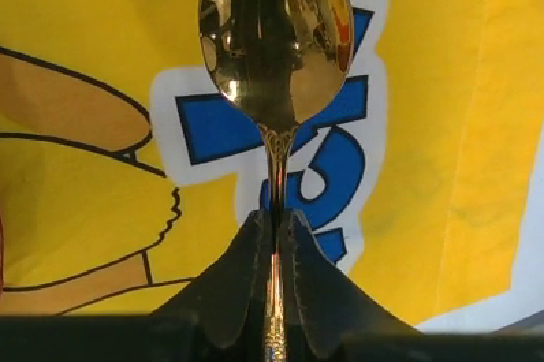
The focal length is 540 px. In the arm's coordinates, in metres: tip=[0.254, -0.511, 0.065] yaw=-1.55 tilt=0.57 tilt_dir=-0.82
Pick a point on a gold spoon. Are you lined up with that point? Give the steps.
Gold spoon: at (276, 15)
Where the gripper would land: (227, 158)
Gap right in the picture ≈ -0.002 m
Gap up in the picture ≈ 0.059 m
Picture right, in the arm's axes = (cos(yaw), sin(yaw)) = (cos(-1.55), sin(-1.55)) = (0.021, -1.000)
Picture up, in the arm's axes = (-sin(yaw), cos(yaw)) = (1.000, 0.021)
Move = gap right · picture right + gap up · picture up = -0.002 · (0.021, -1.000) + 0.059 · (1.000, 0.021) = (0.059, 0.003) m
Target = tip + move = (0.254, -0.511) + (0.059, 0.003) = (0.313, -0.508) m
Length of the move = √(0.059² + 0.003²) = 0.059 m
Lined up (within 0.02 m)? 0.059 ≥ 0.02, so no
